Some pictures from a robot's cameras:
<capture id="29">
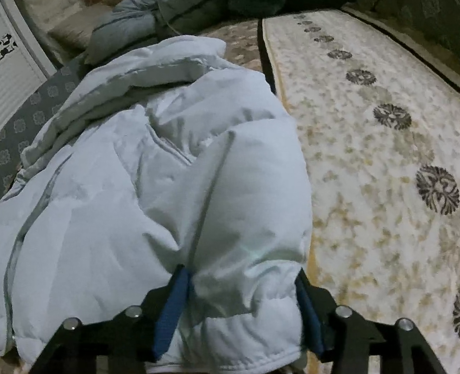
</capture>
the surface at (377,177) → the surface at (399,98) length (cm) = 14.6
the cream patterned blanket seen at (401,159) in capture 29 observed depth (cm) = 15.2
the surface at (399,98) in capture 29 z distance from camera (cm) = 20.2
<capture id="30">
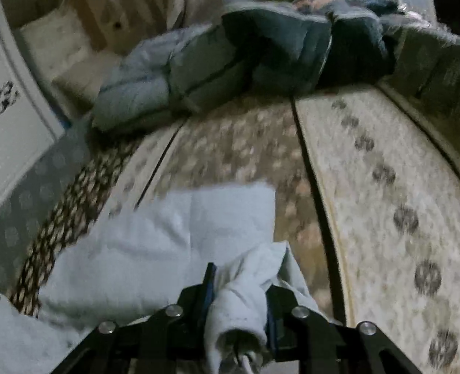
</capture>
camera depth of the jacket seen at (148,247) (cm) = 25.9
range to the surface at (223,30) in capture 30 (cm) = 69.5
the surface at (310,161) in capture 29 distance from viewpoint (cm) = 18.2
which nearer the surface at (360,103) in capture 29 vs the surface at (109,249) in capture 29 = surface at (109,249) in capture 29
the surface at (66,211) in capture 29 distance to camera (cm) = 13.9
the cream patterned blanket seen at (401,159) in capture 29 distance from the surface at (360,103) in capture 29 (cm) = 9.7
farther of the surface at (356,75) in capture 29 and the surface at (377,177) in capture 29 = surface at (356,75) in capture 29
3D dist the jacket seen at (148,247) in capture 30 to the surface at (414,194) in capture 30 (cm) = 41.3
